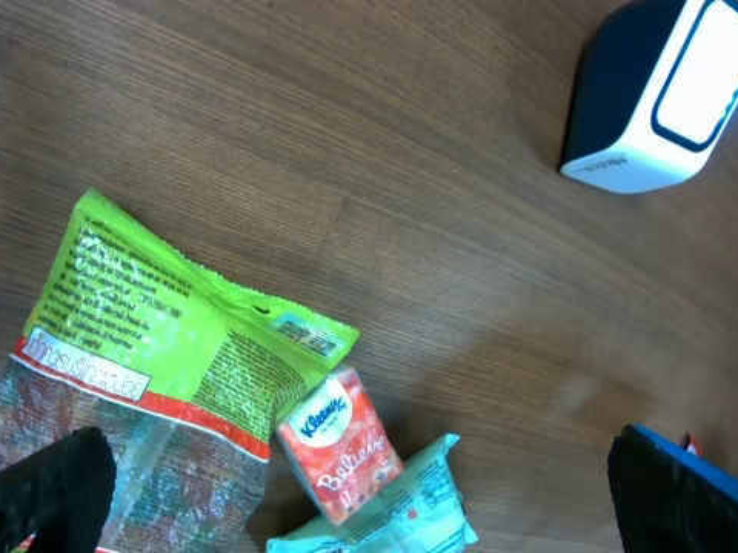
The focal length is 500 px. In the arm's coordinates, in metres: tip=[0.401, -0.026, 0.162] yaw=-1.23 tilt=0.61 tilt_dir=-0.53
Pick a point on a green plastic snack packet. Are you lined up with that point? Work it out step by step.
Green plastic snack packet: pixel (169, 358)
Spot straight below the gripper: (214, 332)
Gap right in the picture ≈ -0.019 m
Gap up in the picture ≈ -0.010 m
Picture right, in the arm's axes = (cos(yaw), sin(yaw)) = (cos(-1.23), sin(-1.23)) = (0.334, -0.942)
Picture up, in the arm's axes = (-sin(yaw), cos(yaw)) = (0.942, 0.334)
Move = gap right × picture right + gap up × picture up = -0.019 × (0.334, -0.942) + (-0.010) × (0.942, 0.334) = (-0.016, 0.015) m
New position = tip + move = (0.401, -0.026) + (-0.016, 0.015) = (0.385, -0.011) m
Length of the move = √((-0.016)² + 0.015²) = 0.022 m
Lined up (within 0.02 m)? 0.022 ≥ 0.02, so no
